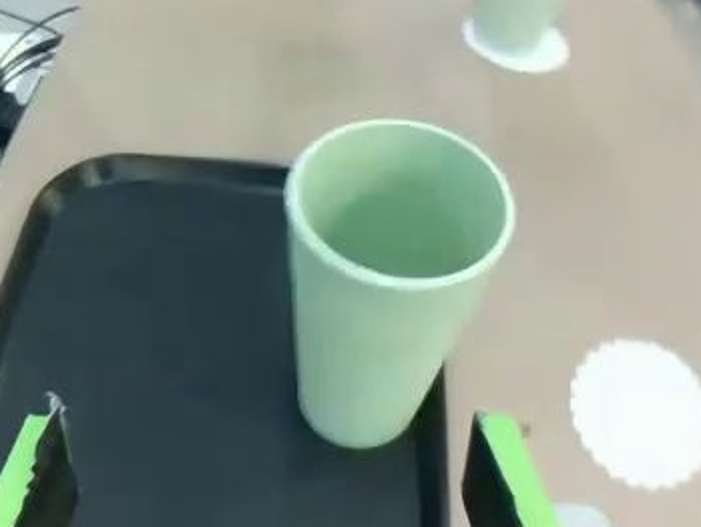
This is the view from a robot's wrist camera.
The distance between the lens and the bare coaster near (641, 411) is 0.409m.
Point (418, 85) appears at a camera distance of 0.579m.
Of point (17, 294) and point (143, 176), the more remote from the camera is point (143, 176).
